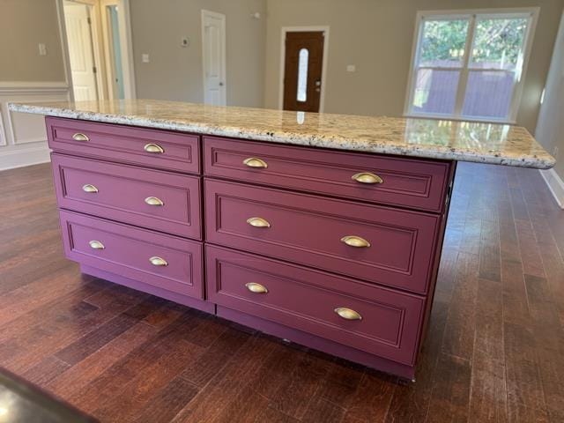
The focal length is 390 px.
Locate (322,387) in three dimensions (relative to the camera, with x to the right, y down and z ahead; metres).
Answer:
(0.15, 0.65, 1.42)

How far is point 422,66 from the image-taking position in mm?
6848

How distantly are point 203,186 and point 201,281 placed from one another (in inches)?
17.3

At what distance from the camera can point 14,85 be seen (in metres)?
4.14

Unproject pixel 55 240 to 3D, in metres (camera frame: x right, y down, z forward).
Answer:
(-1.49, 0.19, 2.54)

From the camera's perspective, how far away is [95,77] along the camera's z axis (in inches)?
233

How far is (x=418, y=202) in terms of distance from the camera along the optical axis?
1224 mm

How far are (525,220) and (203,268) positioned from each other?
2897 millimetres

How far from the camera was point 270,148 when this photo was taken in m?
1.39

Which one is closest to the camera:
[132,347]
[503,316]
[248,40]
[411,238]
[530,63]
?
[411,238]

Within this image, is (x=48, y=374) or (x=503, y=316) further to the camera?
(x=503, y=316)

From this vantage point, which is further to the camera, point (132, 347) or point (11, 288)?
point (11, 288)

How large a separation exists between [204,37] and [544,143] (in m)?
5.22

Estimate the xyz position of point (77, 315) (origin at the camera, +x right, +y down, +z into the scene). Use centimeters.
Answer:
(-94, 48, 178)

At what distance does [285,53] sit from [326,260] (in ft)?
23.6

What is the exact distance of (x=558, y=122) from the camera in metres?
4.56

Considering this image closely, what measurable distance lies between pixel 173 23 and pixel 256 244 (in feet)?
16.3

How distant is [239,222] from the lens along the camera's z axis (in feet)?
5.11

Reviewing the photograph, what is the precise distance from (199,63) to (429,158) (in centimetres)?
560

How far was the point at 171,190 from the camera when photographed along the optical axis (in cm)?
164

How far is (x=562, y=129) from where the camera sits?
426 centimetres

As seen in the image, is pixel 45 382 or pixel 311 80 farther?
pixel 311 80

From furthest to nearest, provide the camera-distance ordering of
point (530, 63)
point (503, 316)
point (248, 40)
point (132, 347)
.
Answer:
point (248, 40), point (530, 63), point (503, 316), point (132, 347)
